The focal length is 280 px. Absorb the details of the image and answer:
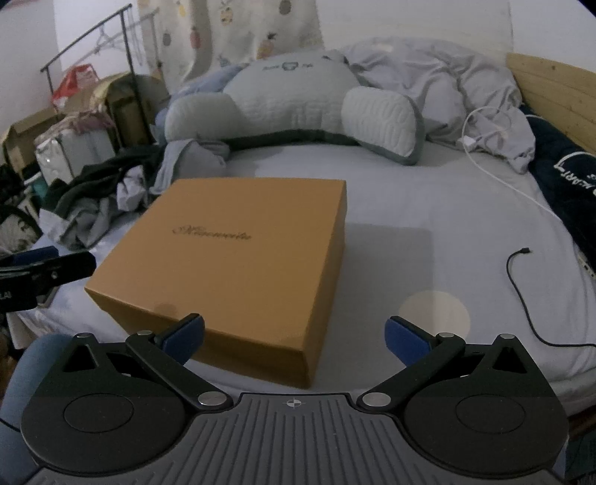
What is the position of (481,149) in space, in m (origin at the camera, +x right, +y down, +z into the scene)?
(0.591, -0.318, 0.710)

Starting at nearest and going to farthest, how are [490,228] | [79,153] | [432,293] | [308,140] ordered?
[432,293]
[490,228]
[308,140]
[79,153]

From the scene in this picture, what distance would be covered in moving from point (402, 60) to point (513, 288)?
0.910 metres

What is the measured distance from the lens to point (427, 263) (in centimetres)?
38.9

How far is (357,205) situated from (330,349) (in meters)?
0.307

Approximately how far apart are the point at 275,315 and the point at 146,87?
183.4 cm

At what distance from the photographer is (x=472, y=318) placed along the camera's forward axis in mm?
303

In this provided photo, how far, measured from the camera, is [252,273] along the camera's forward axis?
0.267 meters

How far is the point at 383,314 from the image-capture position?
33.6 centimetres

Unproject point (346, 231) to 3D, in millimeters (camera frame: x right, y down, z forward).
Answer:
(86, -30, 474)

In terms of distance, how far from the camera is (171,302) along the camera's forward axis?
0.818 feet

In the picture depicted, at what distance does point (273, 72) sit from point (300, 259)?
0.717 metres

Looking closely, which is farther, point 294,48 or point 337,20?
point 294,48

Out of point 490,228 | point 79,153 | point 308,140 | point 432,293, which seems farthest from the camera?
point 79,153

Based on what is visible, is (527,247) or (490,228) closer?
(527,247)

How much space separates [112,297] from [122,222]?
435mm

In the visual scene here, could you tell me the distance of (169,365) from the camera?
6.9cm

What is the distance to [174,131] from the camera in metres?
0.646

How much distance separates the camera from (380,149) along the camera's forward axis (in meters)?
0.676

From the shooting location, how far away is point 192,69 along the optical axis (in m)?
1.259

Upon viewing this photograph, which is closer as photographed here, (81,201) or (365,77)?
(81,201)

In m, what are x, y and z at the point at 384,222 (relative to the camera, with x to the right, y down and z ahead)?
(0.157, -0.049, 0.479)

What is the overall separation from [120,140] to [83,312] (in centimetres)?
139.2
